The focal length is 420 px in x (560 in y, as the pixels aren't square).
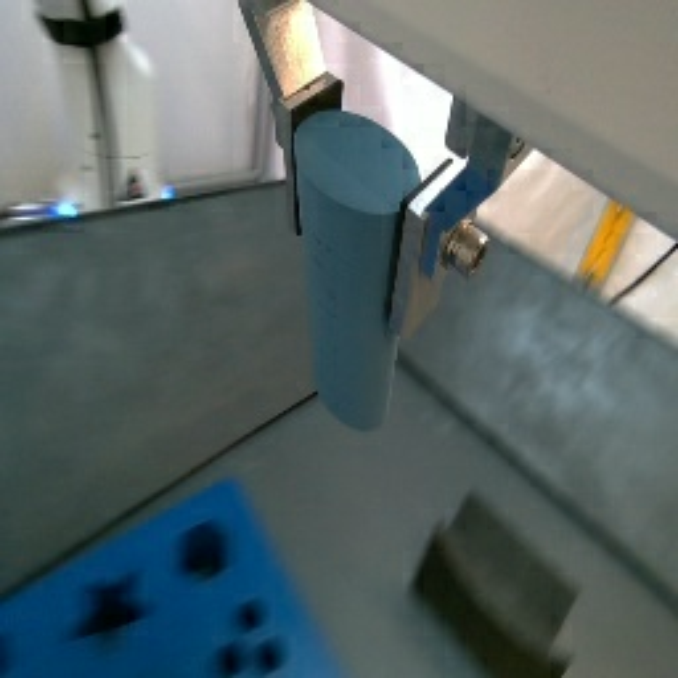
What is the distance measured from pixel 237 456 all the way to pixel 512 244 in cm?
45.9

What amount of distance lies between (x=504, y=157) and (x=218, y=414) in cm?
40.8

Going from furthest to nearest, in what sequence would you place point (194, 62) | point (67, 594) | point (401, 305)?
point (194, 62)
point (67, 594)
point (401, 305)

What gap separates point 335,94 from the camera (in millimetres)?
135

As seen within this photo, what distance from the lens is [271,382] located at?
0.50 meters

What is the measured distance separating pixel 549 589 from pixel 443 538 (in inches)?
5.19

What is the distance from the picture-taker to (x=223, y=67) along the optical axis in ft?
3.12

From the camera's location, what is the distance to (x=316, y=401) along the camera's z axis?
21.48 inches

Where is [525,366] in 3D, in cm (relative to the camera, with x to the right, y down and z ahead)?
(26.7, 2.5, 56.5)

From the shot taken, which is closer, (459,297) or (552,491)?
(552,491)

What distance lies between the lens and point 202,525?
34.7 centimetres

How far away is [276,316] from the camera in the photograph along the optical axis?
1.696ft

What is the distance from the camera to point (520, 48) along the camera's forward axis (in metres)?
0.07

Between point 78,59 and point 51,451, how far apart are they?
351mm

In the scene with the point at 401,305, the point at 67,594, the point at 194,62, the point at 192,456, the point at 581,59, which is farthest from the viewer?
the point at 194,62

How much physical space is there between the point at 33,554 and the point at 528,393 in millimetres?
559

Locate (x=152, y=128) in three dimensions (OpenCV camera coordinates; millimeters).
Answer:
(-246, -221, 567)

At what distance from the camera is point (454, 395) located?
23.20 inches

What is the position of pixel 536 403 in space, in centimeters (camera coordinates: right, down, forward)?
(27.3, 6.2, 54.7)

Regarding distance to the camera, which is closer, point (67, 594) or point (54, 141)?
point (67, 594)

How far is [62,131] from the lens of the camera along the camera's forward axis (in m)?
0.81

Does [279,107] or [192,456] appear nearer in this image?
[279,107]

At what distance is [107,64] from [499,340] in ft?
1.88
